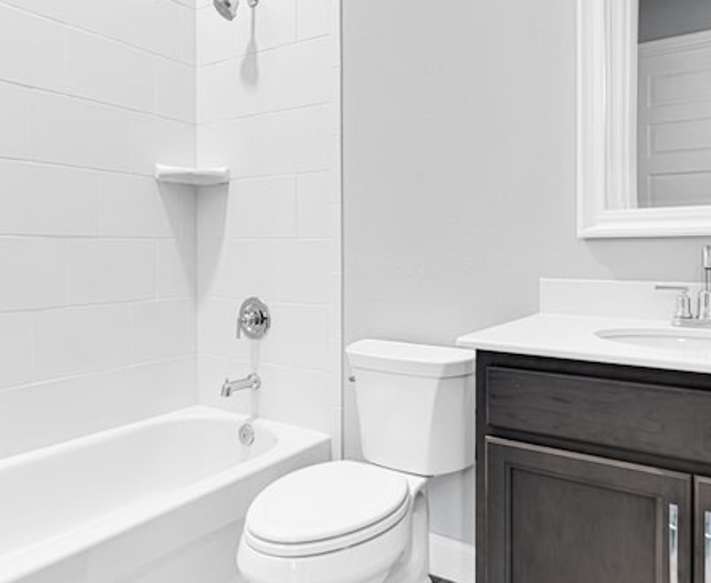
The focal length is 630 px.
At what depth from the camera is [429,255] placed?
197 cm

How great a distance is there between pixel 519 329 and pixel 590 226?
15.9 inches

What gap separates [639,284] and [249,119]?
1511 millimetres

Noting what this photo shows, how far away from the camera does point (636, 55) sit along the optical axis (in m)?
1.62

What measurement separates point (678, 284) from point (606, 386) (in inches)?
21.4

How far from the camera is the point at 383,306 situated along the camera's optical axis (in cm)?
208

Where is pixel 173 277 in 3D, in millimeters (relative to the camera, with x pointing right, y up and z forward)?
(-696, 49, 2476)

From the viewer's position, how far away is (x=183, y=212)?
8.23 feet

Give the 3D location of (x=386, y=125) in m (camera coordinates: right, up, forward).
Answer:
(0.10, 0.53, 2.05)

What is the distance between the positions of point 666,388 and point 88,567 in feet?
4.16

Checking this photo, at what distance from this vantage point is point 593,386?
1168mm

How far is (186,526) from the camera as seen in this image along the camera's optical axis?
1.62 meters

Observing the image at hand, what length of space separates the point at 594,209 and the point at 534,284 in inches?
10.4

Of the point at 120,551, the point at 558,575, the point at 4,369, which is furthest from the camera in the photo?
the point at 4,369

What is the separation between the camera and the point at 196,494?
5.42 feet

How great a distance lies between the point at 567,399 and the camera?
1.20m

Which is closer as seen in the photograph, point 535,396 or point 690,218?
point 535,396

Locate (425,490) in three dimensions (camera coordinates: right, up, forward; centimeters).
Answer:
(20, -58, 178)

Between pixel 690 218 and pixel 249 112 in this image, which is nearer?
pixel 690 218

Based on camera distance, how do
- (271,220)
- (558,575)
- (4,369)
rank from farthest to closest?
(271,220)
(4,369)
(558,575)

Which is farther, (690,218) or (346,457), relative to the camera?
(346,457)

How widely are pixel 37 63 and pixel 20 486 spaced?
4.21 feet

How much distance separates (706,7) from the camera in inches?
60.6
